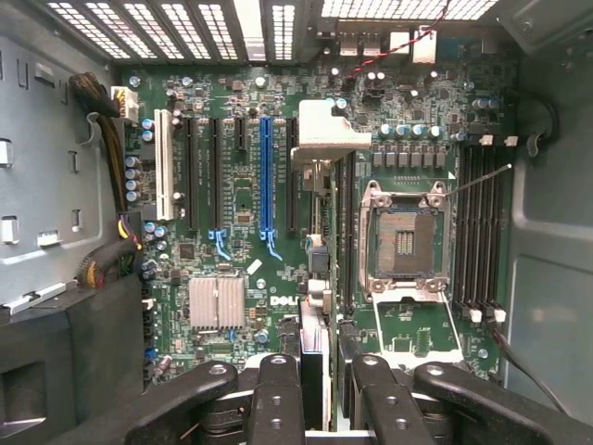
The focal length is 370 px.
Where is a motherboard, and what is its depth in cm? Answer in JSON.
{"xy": [260, 227], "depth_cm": 29.7}
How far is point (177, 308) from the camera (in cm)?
30.8
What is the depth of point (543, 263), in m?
0.27
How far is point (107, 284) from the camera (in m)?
0.24
